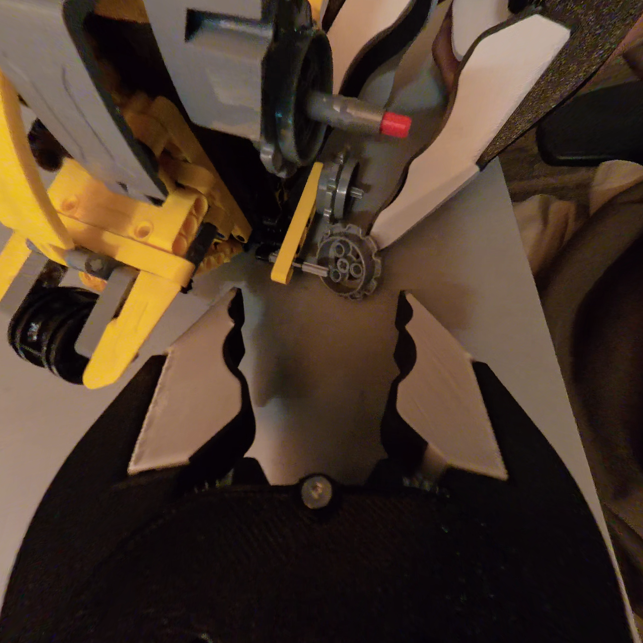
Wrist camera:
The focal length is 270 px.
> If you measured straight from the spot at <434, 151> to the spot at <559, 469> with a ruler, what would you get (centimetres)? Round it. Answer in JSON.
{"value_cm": 11}
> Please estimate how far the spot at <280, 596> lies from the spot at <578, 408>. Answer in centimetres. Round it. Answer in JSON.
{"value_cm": 24}
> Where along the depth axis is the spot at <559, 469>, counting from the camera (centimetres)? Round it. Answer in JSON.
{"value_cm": 6}
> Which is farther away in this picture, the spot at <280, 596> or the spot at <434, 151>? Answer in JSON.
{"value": "spot at <434, 151>"}
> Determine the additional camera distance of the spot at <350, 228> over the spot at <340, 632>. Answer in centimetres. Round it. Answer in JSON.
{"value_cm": 10}
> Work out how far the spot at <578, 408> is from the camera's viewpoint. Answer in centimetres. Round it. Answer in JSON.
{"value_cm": 19}
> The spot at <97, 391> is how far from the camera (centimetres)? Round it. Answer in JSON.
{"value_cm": 15}
